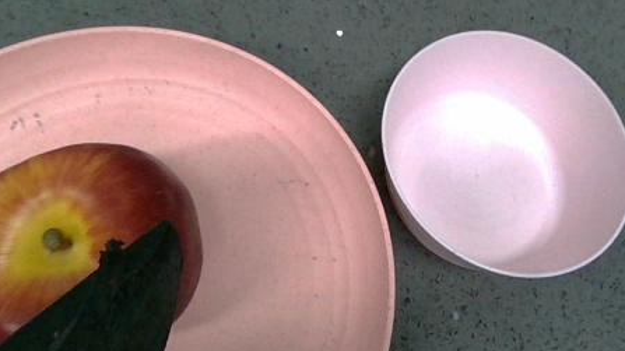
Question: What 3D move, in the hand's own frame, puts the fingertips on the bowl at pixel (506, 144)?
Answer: 0.071 m to the right / 0.084 m down / 0.177 m forward

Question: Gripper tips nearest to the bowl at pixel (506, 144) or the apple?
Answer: The apple

